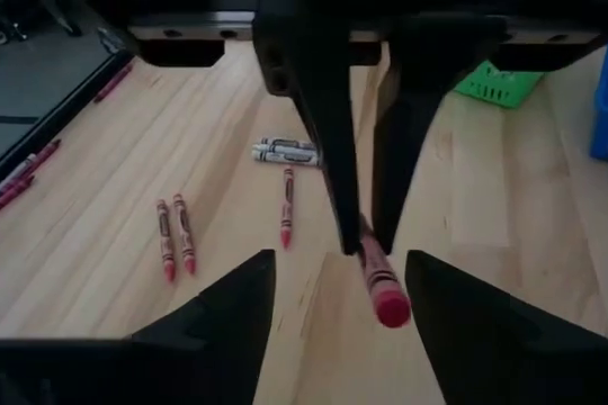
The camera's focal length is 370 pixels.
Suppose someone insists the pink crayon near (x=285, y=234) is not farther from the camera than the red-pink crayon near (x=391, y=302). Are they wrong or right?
wrong
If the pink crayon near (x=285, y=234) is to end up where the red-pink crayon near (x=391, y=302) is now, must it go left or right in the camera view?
right
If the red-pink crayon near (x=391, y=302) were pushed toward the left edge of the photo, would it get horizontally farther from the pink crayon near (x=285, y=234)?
no
